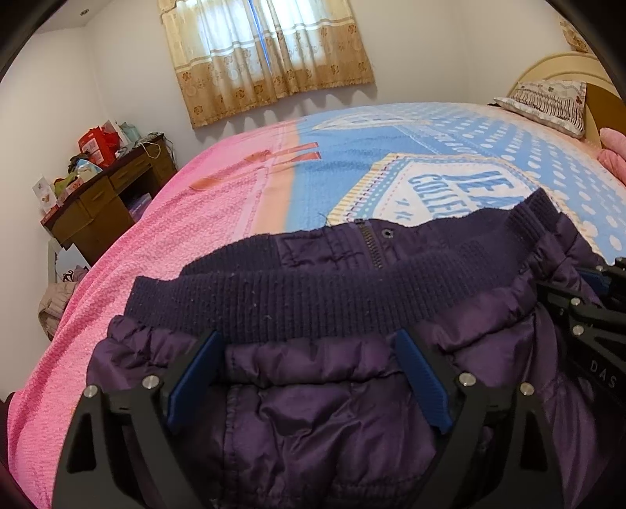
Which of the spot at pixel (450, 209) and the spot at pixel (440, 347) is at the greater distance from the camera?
The spot at pixel (450, 209).

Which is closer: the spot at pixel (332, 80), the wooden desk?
The wooden desk.

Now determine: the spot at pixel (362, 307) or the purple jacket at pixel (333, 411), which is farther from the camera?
The spot at pixel (362, 307).

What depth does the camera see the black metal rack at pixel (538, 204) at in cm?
Not in view.

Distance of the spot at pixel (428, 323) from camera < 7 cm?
No.

